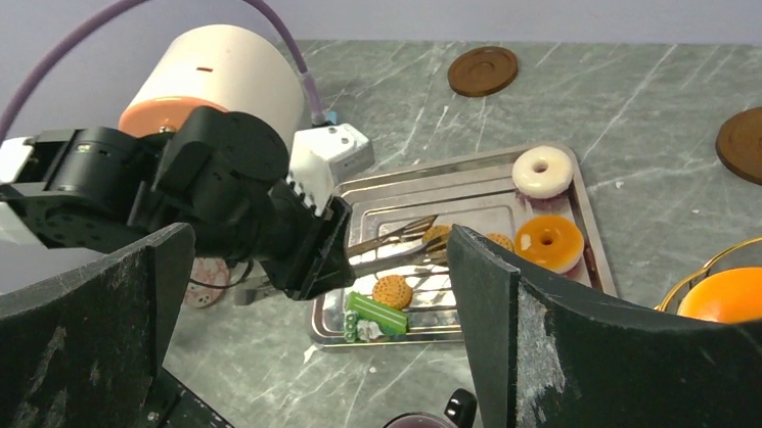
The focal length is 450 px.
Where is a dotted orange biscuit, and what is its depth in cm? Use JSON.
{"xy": [393, 292], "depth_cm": 53.9}
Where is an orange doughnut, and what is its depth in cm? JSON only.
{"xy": [549, 239], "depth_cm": 48.6}
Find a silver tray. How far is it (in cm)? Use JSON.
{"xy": [459, 188], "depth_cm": 60.8}
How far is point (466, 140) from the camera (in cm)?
65.4
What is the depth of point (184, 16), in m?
0.900
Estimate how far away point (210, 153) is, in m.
0.273
